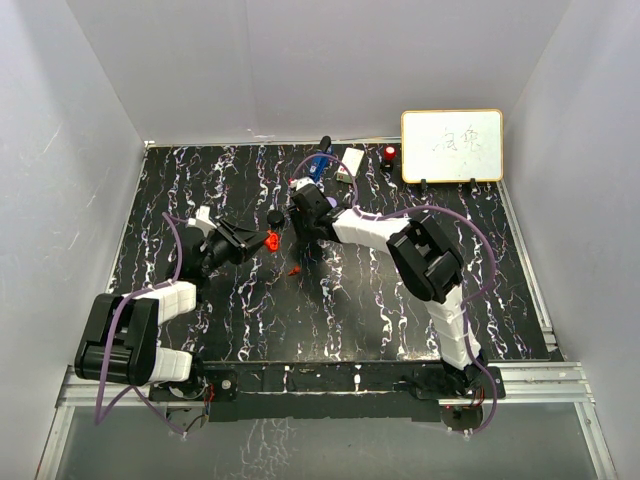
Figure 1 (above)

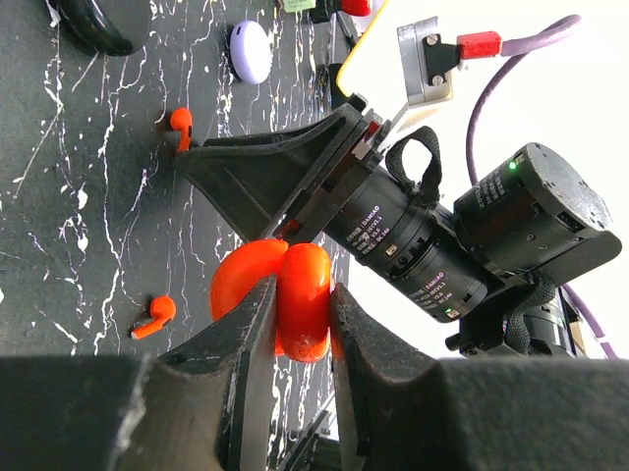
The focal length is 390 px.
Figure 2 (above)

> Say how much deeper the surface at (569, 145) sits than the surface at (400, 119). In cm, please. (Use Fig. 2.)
Around 52.2 centimetres, I think.
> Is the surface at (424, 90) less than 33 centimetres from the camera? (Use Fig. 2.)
yep
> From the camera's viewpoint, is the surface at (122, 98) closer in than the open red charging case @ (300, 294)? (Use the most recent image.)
nope
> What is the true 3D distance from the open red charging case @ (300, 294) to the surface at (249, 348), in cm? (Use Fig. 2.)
Close to 5.6 centimetres.
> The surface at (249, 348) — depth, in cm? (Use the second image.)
It's 8.1 centimetres away.
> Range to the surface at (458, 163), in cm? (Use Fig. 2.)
Close to 79.4 centimetres.
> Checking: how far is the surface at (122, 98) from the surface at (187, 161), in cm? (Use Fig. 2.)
About 4.9 centimetres apart.
